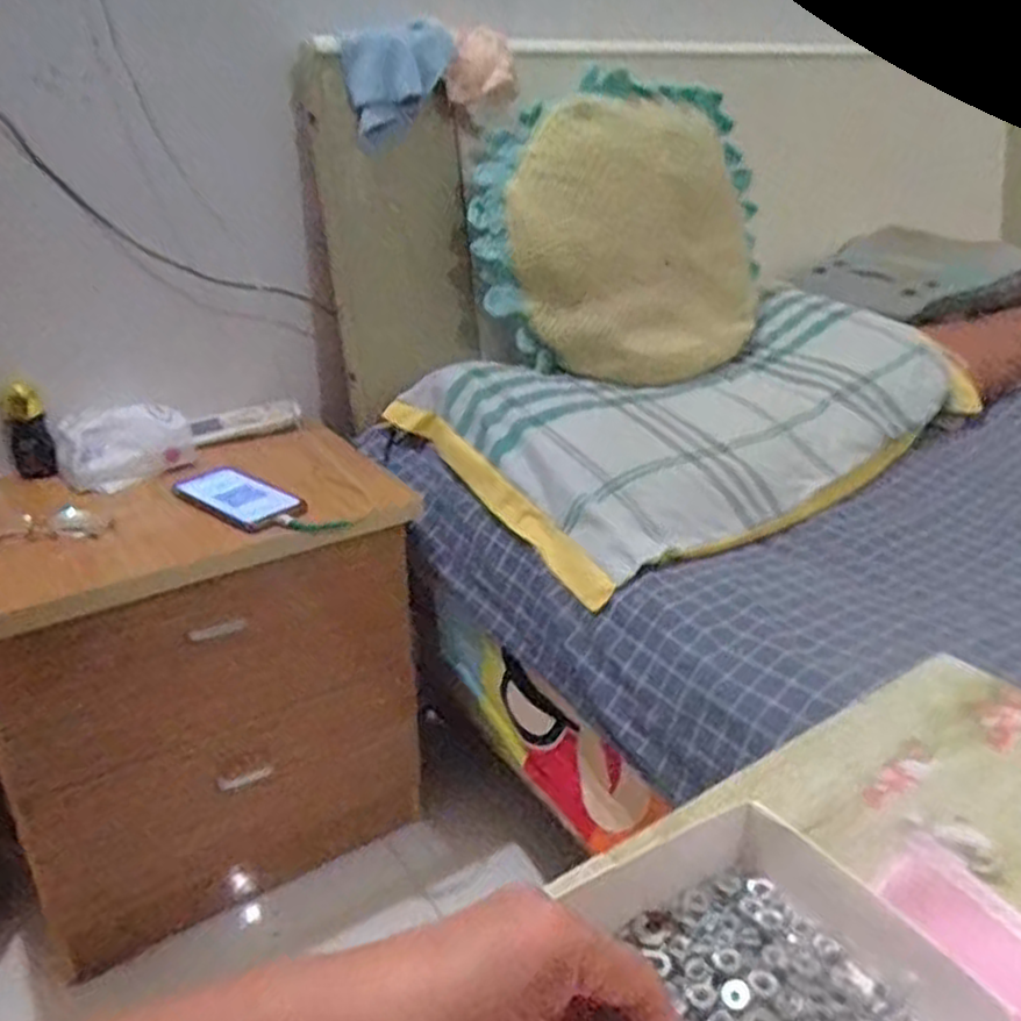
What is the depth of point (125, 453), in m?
0.927
